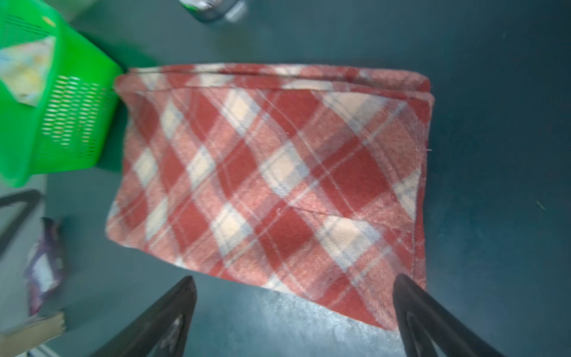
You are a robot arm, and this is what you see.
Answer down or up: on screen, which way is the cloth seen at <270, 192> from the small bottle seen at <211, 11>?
down
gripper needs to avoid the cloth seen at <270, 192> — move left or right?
right
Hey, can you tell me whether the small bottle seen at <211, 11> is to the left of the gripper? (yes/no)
yes
